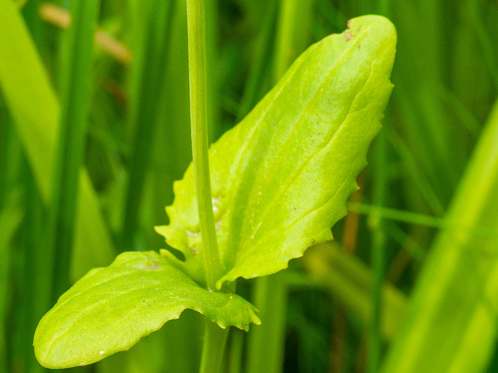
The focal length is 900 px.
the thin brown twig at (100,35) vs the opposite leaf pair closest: the opposite leaf pair
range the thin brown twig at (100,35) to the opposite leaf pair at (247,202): 80 millimetres
